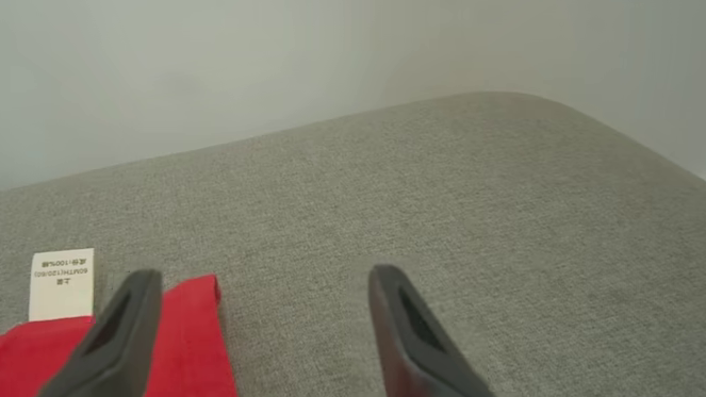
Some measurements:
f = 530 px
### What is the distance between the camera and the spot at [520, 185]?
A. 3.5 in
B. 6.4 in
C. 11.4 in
C

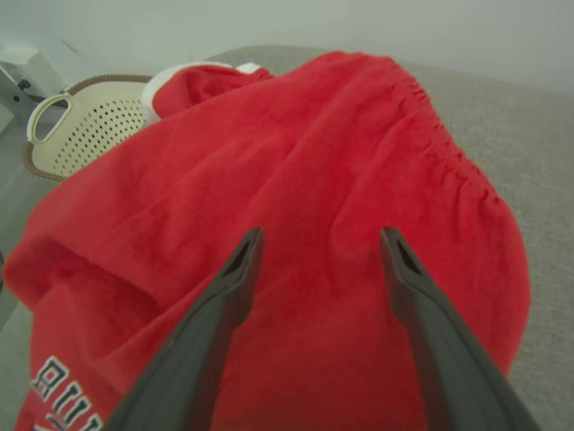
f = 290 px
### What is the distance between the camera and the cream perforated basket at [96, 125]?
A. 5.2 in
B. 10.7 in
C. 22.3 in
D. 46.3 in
C

